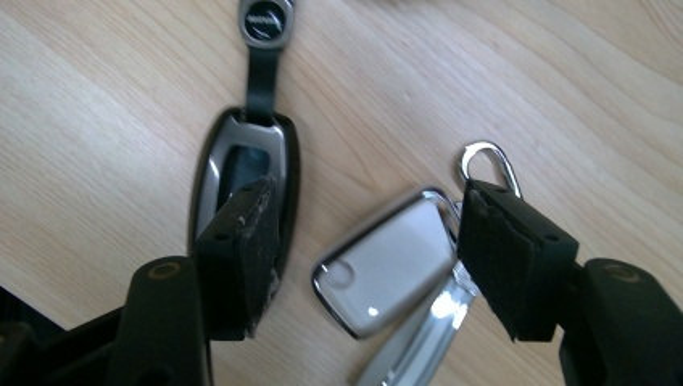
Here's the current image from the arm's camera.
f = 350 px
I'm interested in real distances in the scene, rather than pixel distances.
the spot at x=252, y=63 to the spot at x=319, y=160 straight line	5 centimetres.
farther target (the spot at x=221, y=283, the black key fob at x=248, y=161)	The black key fob at x=248, y=161.
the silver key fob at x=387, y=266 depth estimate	14 centimetres.
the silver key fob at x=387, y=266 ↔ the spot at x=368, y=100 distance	7 centimetres.
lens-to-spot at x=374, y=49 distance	14 centimetres.
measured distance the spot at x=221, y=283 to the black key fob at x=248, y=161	7 centimetres.
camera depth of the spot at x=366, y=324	15 centimetres.
